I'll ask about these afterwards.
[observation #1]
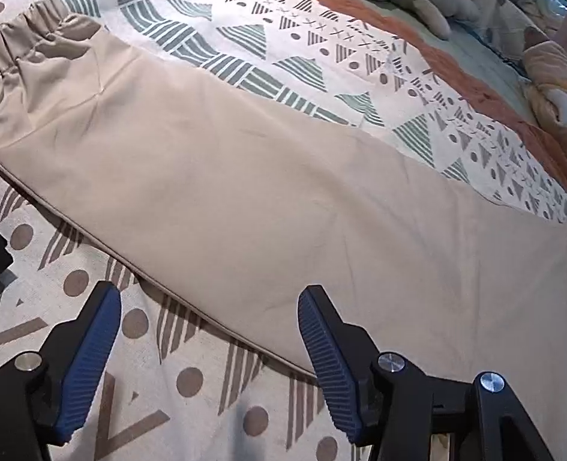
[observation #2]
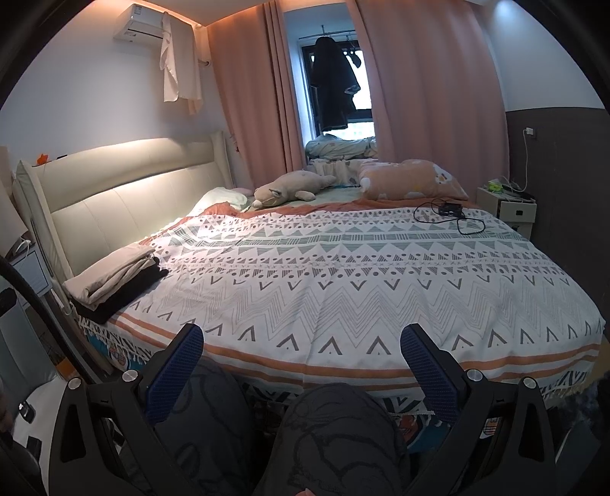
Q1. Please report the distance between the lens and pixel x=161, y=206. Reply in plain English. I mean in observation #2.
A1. That's 50.4 inches.

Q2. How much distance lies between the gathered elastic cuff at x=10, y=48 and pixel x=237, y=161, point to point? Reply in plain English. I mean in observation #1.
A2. Approximately 7.8 inches.

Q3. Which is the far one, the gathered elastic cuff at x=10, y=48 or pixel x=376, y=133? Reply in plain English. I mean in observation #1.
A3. Pixel x=376, y=133, I'd say.

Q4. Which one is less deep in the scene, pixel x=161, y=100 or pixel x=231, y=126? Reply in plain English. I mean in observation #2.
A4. Going with pixel x=161, y=100.

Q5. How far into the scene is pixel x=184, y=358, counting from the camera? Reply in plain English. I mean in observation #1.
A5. Somewhere near 7.2 inches.

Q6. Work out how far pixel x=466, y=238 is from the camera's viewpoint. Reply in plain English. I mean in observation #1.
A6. The depth is 13.8 inches.

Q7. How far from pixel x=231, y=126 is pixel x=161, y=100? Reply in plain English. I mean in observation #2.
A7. Around 27.3 inches, point to point.

